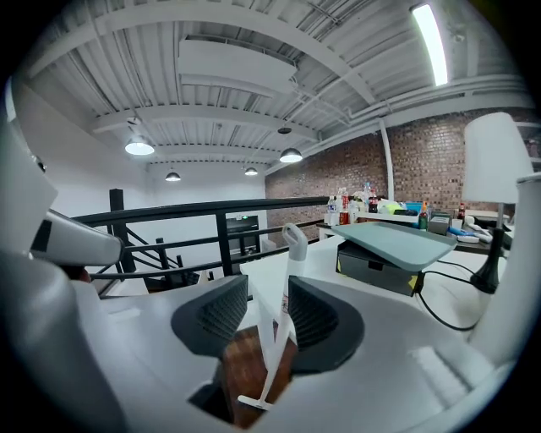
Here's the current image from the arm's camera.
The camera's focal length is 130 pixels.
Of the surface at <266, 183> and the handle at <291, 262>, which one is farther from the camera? The more distant is the surface at <266, 183>.
